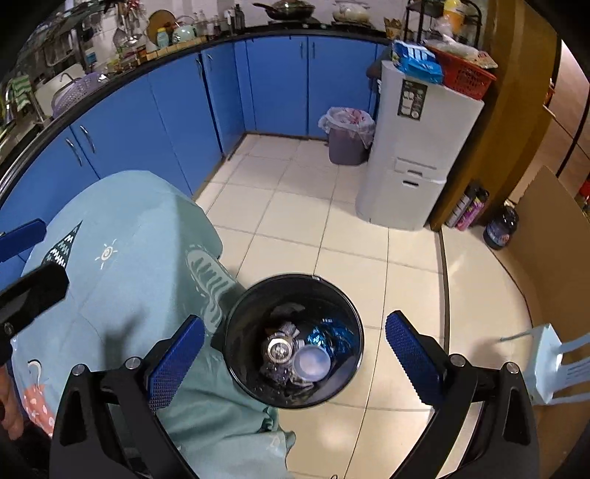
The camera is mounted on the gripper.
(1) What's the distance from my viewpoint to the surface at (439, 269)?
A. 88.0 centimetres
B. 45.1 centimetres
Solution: A
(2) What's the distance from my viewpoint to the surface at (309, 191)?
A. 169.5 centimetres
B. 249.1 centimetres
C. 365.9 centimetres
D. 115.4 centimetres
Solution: D
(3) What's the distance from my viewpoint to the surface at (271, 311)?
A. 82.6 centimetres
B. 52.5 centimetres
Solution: B
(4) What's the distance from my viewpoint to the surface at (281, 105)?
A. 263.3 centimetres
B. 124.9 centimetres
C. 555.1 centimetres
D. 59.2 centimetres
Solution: B
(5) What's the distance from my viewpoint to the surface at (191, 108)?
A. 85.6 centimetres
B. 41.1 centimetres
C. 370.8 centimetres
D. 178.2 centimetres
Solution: A
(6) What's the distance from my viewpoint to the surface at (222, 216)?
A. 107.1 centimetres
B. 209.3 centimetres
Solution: A
